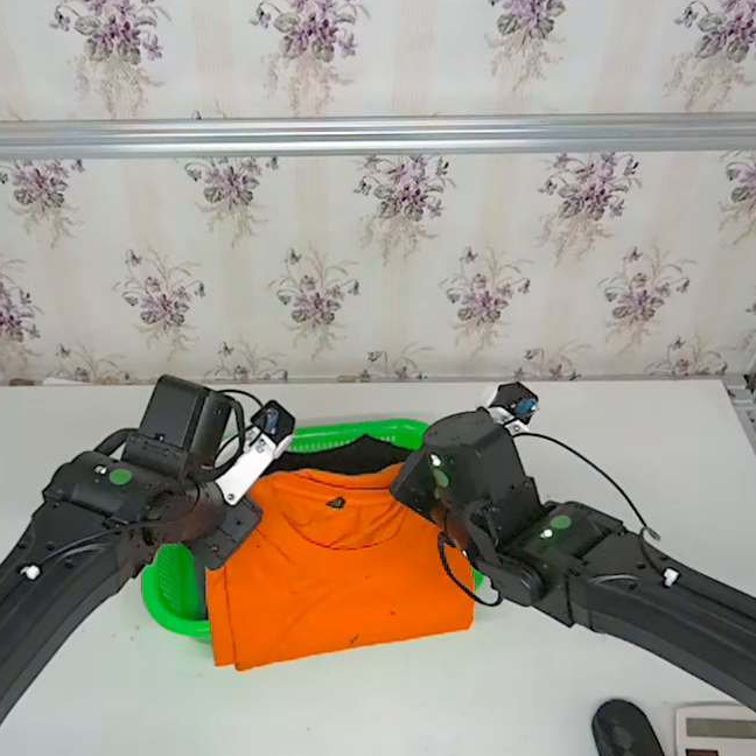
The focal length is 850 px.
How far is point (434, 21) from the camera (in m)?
0.907
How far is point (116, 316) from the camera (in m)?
1.191
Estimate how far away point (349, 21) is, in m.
0.907
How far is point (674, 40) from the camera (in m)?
0.918
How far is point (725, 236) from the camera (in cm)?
110.2
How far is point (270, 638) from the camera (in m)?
0.866
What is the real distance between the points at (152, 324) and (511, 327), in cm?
50.9
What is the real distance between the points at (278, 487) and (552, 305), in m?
0.554
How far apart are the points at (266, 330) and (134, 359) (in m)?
0.198
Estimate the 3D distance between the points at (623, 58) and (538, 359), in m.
0.430
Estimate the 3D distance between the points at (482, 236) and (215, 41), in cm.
40.7
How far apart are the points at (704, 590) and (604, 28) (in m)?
0.664
